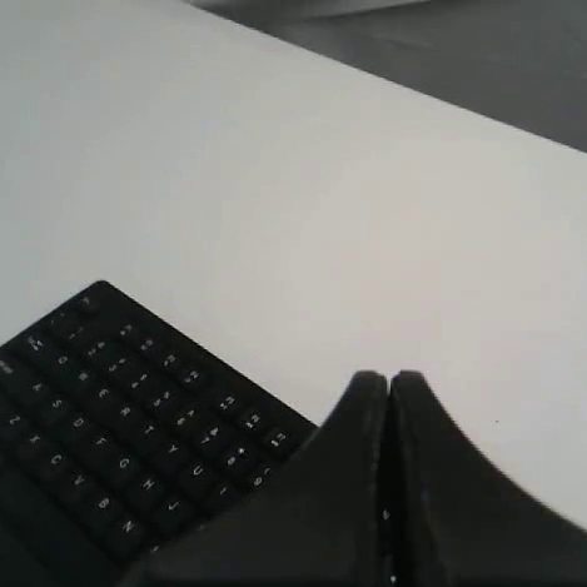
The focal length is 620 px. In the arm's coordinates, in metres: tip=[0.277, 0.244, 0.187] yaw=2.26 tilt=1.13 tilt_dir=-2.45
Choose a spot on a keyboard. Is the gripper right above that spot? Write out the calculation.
Keyboard: at (91, 414)
Spot straight below the gripper: below the picture
Offset right in the picture ≈ -0.152 m
Offset up in the picture ≈ 0.119 m
Picture right, in the arm's axes = (cos(yaw), sin(yaw)) = (cos(2.26), sin(2.26)) = (-0.636, 0.772)
Picture up, in the arm's axes = (-sin(yaw), cos(yaw)) = (-0.772, -0.636)
Move = offset right · picture right + offset up · picture up = -0.152 · (-0.636, 0.772) + 0.119 · (-0.772, -0.636) = (0.005, -0.193) m
Goal = tip + move = (0.277, 0.244) + (0.005, -0.193) = (0.282, 0.051) m
Length of the move = √(0.005² + (-0.193)²) = 0.193 m
Lined up (within 0.02 m)? 0.193 ≥ 0.02, so no
